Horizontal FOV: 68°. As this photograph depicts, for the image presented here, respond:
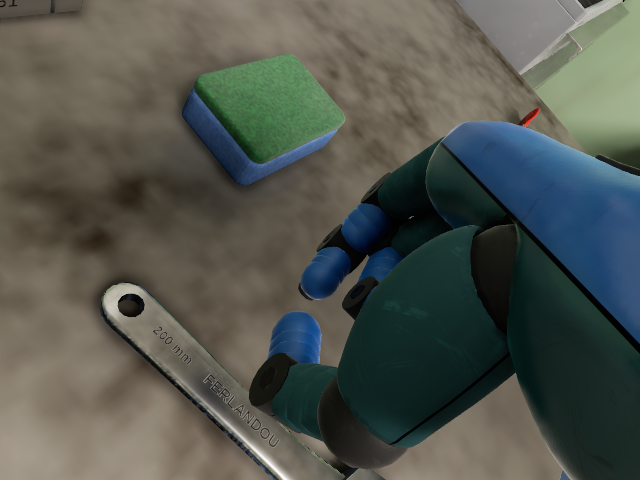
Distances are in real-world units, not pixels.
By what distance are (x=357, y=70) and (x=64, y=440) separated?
0.37 m

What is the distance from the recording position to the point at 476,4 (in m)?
0.73

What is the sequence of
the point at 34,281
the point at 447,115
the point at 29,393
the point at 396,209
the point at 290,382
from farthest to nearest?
the point at 447,115 > the point at 34,281 > the point at 29,393 > the point at 396,209 > the point at 290,382

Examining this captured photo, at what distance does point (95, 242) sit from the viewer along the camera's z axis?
231mm

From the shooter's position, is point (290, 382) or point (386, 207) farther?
point (386, 207)

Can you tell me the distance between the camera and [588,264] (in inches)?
2.54

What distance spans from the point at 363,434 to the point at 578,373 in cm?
5.0

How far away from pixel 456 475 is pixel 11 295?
253mm

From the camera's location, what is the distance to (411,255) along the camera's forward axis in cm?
9.4

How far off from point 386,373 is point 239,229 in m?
0.20

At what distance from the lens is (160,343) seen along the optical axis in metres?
0.22

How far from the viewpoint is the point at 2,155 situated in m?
0.23

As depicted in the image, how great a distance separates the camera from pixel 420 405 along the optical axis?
9.0 centimetres

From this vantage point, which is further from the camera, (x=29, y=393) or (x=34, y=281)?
(x=34, y=281)

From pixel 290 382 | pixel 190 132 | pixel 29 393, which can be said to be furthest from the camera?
pixel 190 132

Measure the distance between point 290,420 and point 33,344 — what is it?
0.446 ft

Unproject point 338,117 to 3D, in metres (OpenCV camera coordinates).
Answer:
(0.013, -0.086, 0.332)

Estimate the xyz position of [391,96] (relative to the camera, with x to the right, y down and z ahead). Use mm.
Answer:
(68, -136, 448)

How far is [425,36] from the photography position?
556 mm

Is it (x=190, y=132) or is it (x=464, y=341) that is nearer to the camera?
(x=464, y=341)

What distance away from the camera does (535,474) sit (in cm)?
31.3

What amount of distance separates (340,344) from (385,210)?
0.439 feet

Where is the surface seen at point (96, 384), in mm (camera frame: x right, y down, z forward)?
(-95, 62, 202)
